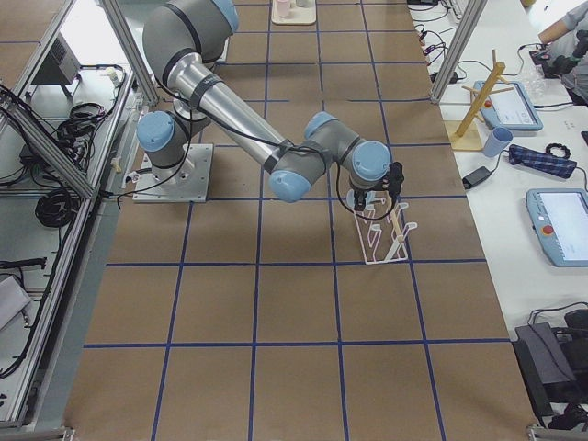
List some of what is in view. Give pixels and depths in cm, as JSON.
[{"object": "black power adapter", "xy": [480, 174], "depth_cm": 129.5}, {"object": "aluminium frame post", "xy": [460, 44], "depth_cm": 118.2}, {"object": "blue cup on desk", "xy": [499, 138], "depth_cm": 129.5}, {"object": "blue plaid cloth case", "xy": [545, 163], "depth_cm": 130.3}, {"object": "cream serving tray", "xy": [295, 16], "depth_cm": 170.8}, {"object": "black bead bracelet", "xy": [549, 146], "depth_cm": 138.1}]
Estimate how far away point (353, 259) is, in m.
1.064
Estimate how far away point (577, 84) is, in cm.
175.2
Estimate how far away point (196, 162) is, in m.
1.221
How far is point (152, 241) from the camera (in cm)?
109.9
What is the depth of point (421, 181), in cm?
121.5
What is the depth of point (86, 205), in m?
1.945
